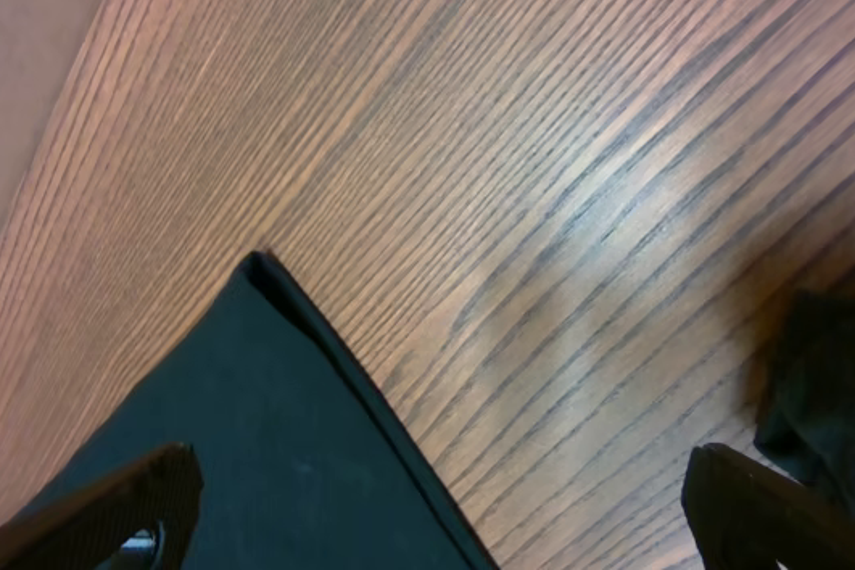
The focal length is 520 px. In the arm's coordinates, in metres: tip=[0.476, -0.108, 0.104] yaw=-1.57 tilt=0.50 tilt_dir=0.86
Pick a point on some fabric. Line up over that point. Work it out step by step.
Fabric: pixel (326, 498)
Spot straight below the gripper: (556, 341)
Gap right in the image ~ -0.107 m
Gap up in the image ~ -0.087 m
Image right, in the arm's axes = (cos(yaw), sin(yaw)) = (cos(-1.57), sin(-1.57)) = (0.001, -1.000)
Image up, in the arm's axes = (-sin(yaw), cos(yaw)) = (1.000, 0.001)
Move = gap right * image right + gap up * image up = -0.107 * (0.001, -1.000) + (-0.087) * (1.000, 0.001) = (-0.087, 0.107) m
Target = tip + move = (0.476, -0.108) + (-0.087, 0.107) = (0.389, -0.001) m
Length of the move = sqrt((-0.087)**2 + 0.107**2) = 0.138 m
Lined up before moving (within 0.02 m)? 0.138 >= 0.02, so no
